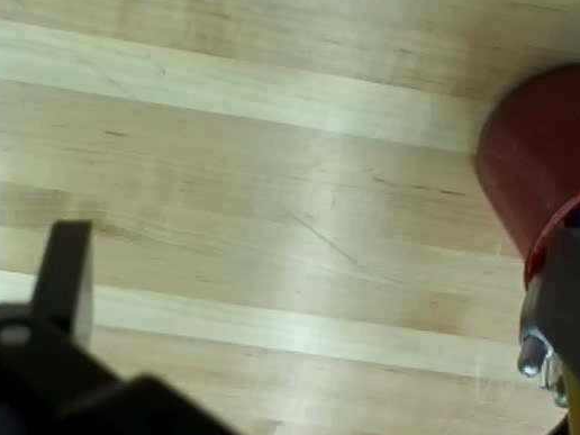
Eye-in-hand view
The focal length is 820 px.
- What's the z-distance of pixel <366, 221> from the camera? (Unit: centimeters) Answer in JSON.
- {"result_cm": 40.5}
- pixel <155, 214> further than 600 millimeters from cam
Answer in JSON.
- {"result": false}
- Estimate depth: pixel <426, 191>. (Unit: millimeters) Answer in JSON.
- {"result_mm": 398}
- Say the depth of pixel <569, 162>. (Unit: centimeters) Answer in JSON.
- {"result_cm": 31.7}
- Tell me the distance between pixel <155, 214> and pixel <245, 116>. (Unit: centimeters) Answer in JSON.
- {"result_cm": 6.7}
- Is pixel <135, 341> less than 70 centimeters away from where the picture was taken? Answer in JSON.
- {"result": true}
